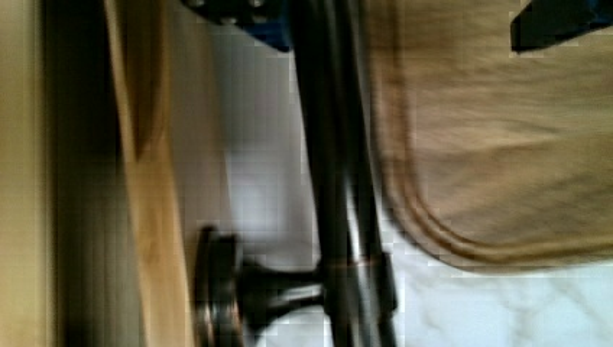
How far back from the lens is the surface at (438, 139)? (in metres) around 0.224 m
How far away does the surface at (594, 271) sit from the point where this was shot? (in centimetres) around 24.0 cm
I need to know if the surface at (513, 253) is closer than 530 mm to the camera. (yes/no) yes
